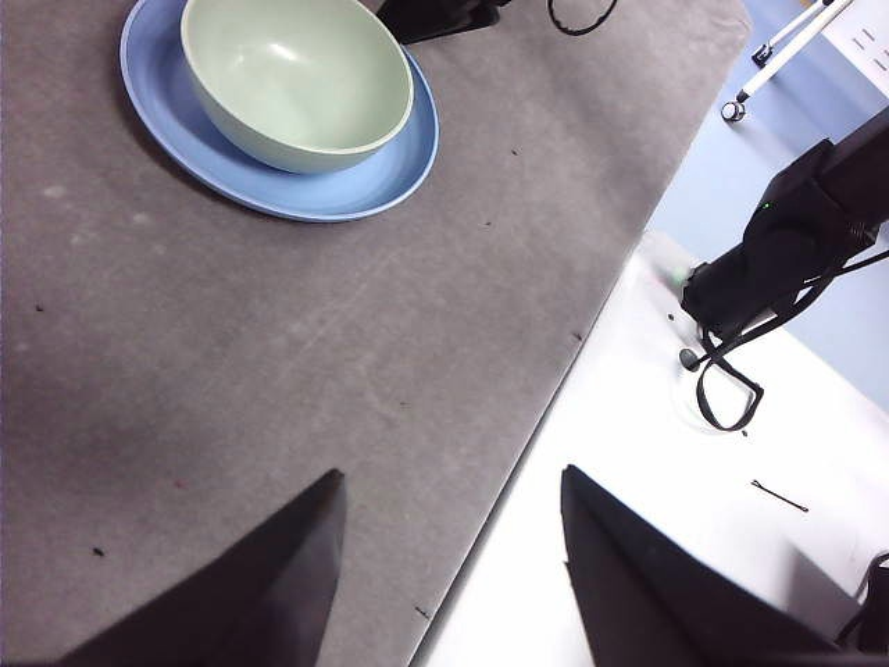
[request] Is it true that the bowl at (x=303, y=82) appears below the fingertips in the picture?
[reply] No.
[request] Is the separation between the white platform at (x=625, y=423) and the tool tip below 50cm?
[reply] Yes.
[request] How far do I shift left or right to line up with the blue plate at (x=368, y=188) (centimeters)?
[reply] 5.9 to the left
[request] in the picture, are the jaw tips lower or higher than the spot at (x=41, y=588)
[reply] Higher.
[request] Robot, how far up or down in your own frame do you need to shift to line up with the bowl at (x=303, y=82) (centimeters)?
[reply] 8.1 up
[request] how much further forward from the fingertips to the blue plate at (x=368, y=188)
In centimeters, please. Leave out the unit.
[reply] 32.7
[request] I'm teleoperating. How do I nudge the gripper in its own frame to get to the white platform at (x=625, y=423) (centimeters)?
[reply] 12.0 to the right, 14.5 down and 29.2 forward
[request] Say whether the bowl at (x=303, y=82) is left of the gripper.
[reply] Yes.
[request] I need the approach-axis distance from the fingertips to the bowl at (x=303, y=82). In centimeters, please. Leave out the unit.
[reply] 36.7
